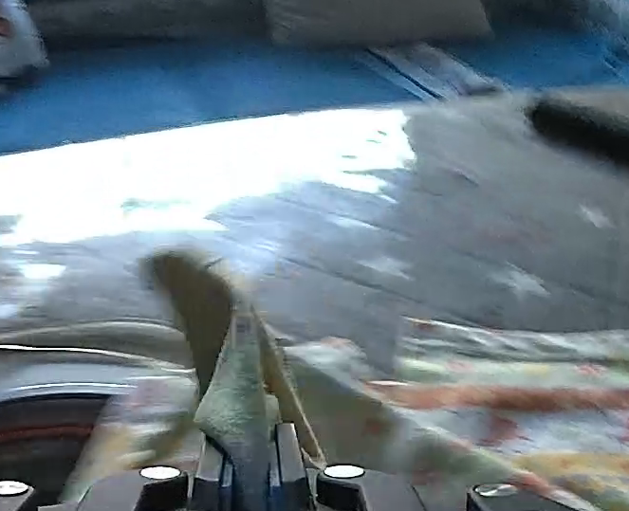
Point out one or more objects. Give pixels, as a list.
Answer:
- garment [235, 363]

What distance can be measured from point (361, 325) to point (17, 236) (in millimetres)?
197

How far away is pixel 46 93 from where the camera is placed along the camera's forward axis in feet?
4.444

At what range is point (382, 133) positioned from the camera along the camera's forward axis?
1.646 feet

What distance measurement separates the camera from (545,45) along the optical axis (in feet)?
5.775

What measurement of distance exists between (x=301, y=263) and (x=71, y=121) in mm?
1024

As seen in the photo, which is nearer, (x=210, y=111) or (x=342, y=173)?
(x=342, y=173)

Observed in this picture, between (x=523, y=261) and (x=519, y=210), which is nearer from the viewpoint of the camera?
(x=523, y=261)

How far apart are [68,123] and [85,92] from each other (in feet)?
0.489

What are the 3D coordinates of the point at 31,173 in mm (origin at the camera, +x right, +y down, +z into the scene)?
(-182, -54, 429)

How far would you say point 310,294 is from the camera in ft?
1.139

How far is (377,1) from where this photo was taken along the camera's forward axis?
170.3 centimetres

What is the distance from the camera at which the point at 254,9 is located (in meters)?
1.723

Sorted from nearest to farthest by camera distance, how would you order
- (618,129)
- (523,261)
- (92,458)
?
(92,458) < (523,261) < (618,129)

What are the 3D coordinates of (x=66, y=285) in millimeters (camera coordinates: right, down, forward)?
(-124, 15, 338)

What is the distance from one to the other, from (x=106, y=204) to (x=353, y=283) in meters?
0.156

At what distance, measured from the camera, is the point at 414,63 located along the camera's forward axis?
160.9 centimetres

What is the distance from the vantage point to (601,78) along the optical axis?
5.168 feet
